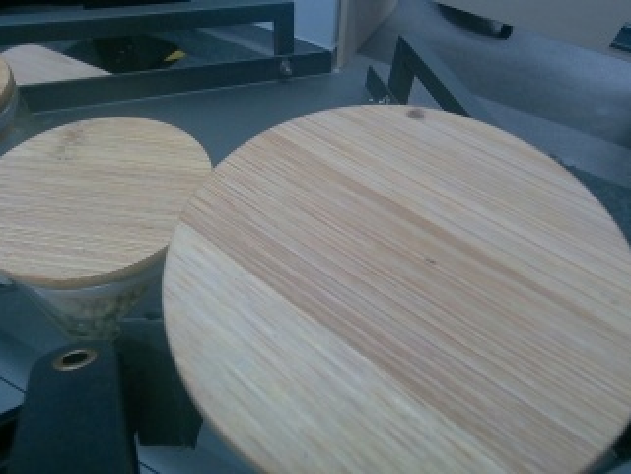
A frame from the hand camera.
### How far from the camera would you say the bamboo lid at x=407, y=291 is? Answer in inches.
2.7in

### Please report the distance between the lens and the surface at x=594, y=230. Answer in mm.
74mm

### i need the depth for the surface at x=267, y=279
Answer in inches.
2.8in

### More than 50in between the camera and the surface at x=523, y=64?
yes

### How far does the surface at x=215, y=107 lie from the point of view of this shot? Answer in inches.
11.6in

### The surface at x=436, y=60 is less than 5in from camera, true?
no

